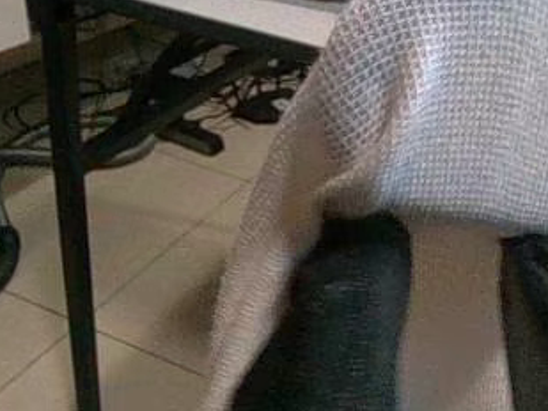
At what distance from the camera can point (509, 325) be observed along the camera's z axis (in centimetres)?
7.6

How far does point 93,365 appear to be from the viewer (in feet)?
3.095

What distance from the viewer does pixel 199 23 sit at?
1.925 ft

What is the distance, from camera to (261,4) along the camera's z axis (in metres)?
0.616

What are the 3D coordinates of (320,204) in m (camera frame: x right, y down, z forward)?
(0.005, 0.000, 0.081)

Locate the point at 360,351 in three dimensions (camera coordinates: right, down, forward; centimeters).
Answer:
(0.8, 1.4, 6.7)

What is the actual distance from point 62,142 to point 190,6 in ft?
0.872

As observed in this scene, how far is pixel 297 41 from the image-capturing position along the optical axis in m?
0.555

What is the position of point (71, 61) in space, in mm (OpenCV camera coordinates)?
(-201, -145, 763)

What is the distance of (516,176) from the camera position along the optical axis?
8.2 cm

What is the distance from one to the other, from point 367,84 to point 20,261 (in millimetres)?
1316

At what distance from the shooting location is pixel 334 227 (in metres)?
0.080

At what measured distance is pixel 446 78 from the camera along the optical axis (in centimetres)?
7.6

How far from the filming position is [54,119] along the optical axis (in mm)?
787
